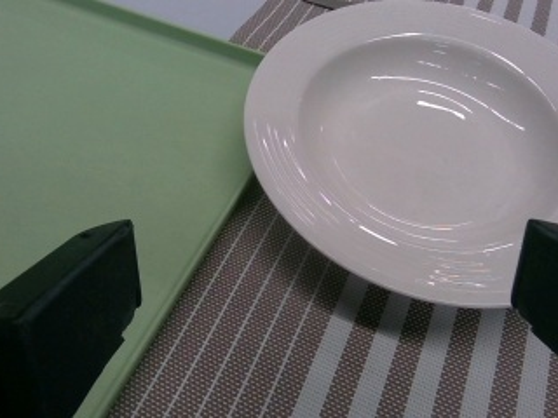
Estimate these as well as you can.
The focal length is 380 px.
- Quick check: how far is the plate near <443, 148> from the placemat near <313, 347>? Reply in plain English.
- Around 14.3 cm, point to point.
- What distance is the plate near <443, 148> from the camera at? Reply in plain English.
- That's 23.0 cm.
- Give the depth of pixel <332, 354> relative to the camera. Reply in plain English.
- I'd estimate 17.8 cm.
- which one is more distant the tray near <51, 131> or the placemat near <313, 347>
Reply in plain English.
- That's the tray.
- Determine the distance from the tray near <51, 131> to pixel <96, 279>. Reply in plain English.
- Roughly 21.6 cm in a straight line.
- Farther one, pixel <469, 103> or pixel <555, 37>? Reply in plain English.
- Pixel <555, 37>, it's more distant.
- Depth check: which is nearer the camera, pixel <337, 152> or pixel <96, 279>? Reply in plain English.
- That would be pixel <96, 279>.
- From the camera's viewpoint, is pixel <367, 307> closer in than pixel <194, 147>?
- yes
